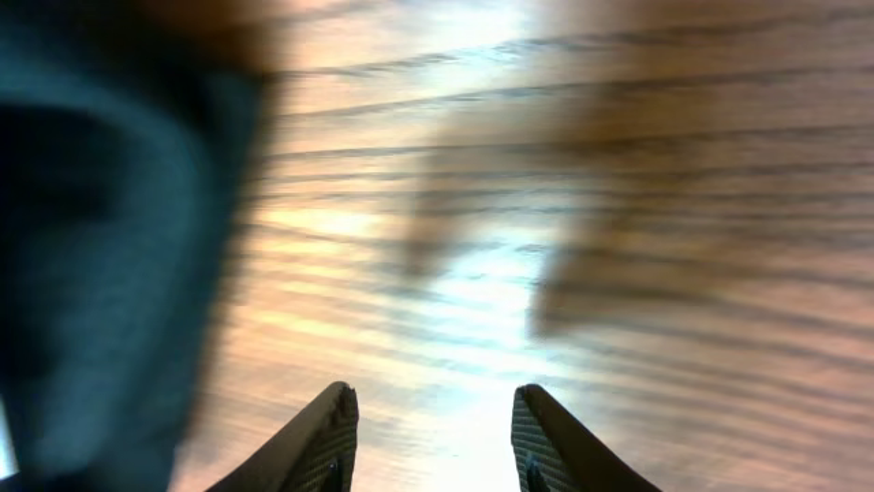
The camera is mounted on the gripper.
Q1. Compute the up-down displacement of the dark fabric seen at (x=129, y=118) from the gripper's pointing axis in the gripper's frame. I need it in centimetres.
A1. Up 5.5cm

Q2. Sideways distance, fingertips to the dark fabric seen at (x=129, y=118)? I need it in centimetres.
A2. Left 7.1cm

Q3. How far does the TCP still need to travel forward to reach the level of the dark fabric seen at (x=129, y=118)? I need it in centimetres.
A3. 3.4cm

